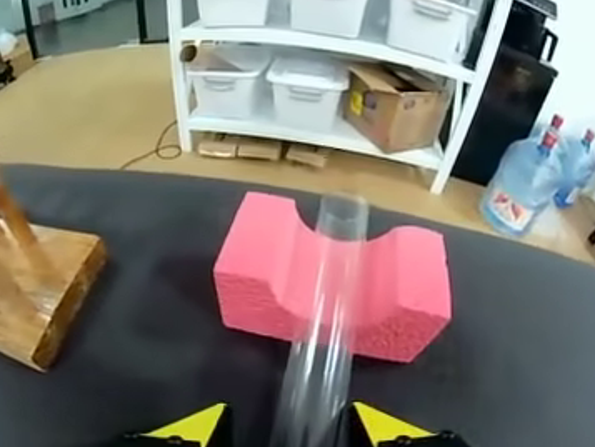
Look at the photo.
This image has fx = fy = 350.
camera range to the pink foam block at pixel (259, 269): 11 centimetres
camera range to the test tube at pixel (309, 376): 10 centimetres
camera range to the spot at (472, 409): 12 centimetres
